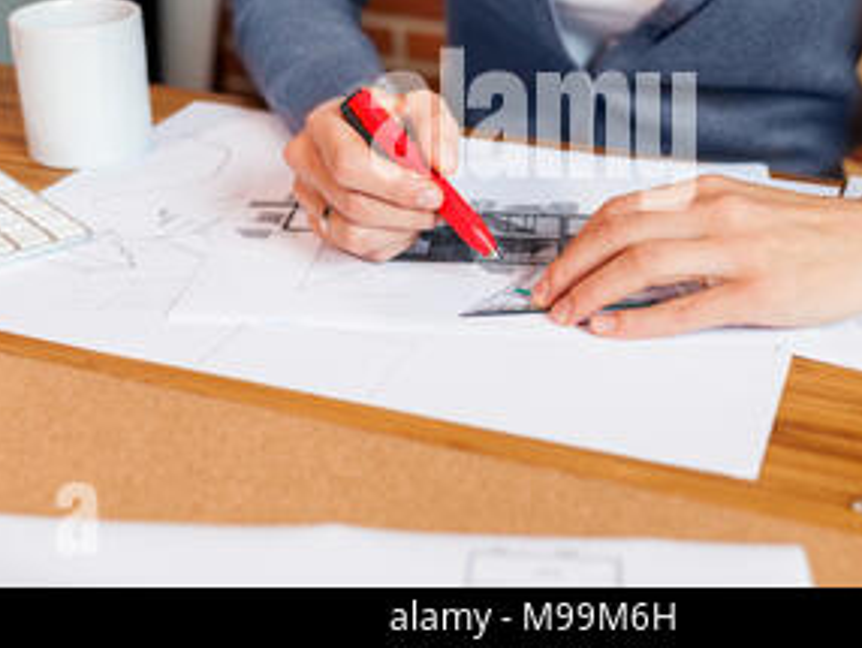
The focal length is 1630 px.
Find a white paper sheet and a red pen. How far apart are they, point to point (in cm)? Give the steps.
White paper sheet: at (320, 553), depth ≈ 59.8 cm
Red pen: at (414, 161), depth ≈ 78.0 cm
Gap across the image ≈ 14.6 cm
Depth gap = 78.0 - 59.8 = 18.2 cm
Distance = √(gap across the image² + depth gap²) = √(14.6² + 18.2²) = 23.3 cm
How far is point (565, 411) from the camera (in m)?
0.671
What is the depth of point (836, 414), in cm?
67.6
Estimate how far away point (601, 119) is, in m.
1.034
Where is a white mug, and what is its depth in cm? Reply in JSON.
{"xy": [82, 79], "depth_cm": 86.1}
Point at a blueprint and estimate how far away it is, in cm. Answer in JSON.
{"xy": [369, 305], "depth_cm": 74.0}
